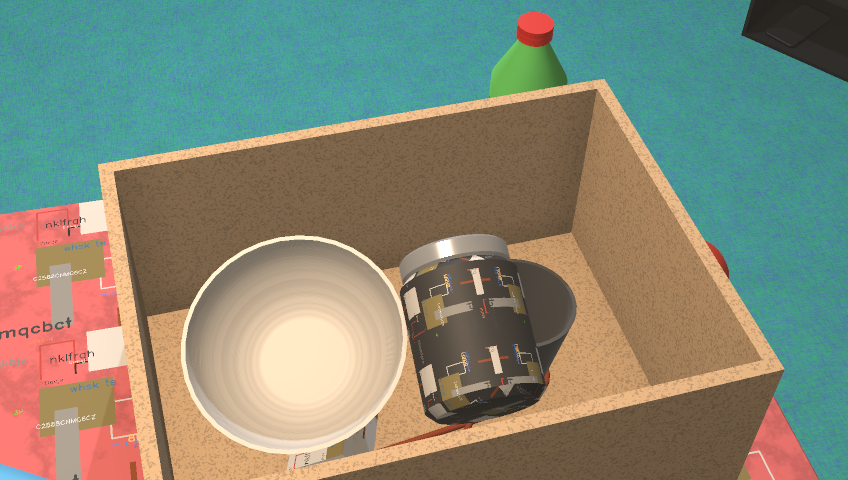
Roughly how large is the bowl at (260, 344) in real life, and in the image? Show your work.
Physical size ~ 15.4 cm
Opposite edges: (181, 344), (406, 344)
Size in the image = 406 - 181 = 225 px
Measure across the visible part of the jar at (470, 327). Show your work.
Physical size ~ 7.9 cm
Opposite edges: (410, 341), (528, 315)
Size in the image = sqrt((528 - 410)**2 + (341 - 315)**2) = 121 px
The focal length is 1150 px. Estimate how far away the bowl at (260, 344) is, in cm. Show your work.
Depth = focal length * physical size / size in the image = 1150 * 15.4 / 225 = 78.7 cm
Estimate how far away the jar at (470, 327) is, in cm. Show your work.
Depth = focal length * physical size / size in the image = 1150 * 7.9 / 121 = 75.1 cm
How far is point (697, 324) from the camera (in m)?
0.821
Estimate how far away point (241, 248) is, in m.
0.933
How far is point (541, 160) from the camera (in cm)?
96.0
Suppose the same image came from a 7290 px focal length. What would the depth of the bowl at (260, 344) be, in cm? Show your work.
Depth = focal length * physical size / size in the image = 7290 * 15.4 / 225 = 499.0 cm
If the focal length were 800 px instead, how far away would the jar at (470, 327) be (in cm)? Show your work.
Depth = focal length * physical size / size in the image = 800 * 7.9 / 121 = 52.2 cm
